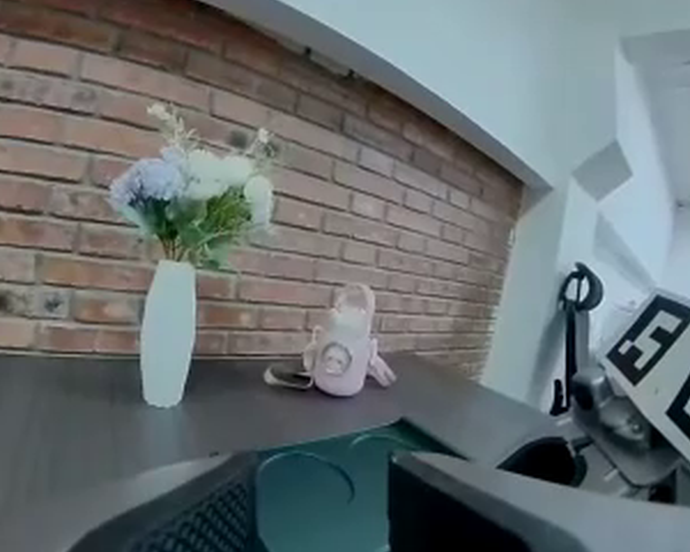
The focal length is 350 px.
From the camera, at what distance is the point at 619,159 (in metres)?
1.158

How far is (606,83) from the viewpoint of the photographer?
1.057 metres

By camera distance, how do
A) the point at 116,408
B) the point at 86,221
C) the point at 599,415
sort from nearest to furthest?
the point at 599,415
the point at 116,408
the point at 86,221

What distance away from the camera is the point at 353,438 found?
1.147 ft

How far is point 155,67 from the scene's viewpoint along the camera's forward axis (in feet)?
1.685

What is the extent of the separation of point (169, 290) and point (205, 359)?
10.61 inches

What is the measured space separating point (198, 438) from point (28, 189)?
47.5 cm

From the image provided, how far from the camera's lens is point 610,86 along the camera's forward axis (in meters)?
1.045

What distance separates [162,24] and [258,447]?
0.715m

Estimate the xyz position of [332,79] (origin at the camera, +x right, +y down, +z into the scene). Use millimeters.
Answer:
(-24, -446, 733)

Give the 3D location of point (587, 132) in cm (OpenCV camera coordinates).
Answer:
(90.3, -53.8, 111.6)

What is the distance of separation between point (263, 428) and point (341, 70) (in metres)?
0.746

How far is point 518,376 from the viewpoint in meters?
1.277

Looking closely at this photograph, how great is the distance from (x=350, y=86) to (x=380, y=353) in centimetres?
69.3

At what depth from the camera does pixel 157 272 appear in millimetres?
425

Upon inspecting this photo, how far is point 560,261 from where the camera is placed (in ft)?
3.964

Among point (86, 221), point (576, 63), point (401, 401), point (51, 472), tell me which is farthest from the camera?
point (576, 63)

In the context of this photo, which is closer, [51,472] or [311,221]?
[51,472]

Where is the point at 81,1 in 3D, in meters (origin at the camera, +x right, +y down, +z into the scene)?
(-0.435, -0.475, 0.409)

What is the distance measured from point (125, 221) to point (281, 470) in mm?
492

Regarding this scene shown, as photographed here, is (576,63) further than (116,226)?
Yes

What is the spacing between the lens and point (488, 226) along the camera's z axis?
3.962 feet

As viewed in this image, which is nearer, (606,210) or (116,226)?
(116,226)
